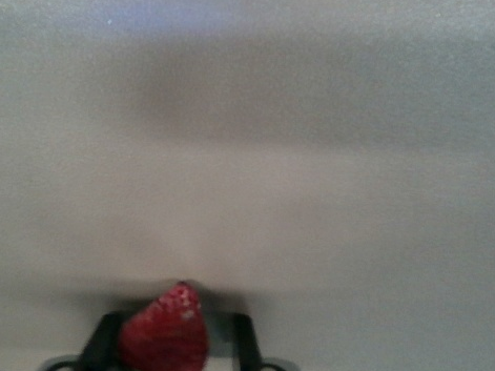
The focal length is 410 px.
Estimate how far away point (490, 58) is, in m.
0.113
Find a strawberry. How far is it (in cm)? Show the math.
Position in the image: (163, 342)
Edge pixels: (117, 348), (206, 334)
Apparent size = sqrt((206 - 117)**2 + (348 - 334)**2) = 90 px
Actual size ~ 3.0 cm
Depth = focal length * actual size / apparent size = 410 * 3.0 / 90 = 13.7 cm
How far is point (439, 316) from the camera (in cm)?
14.8
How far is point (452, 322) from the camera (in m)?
0.148
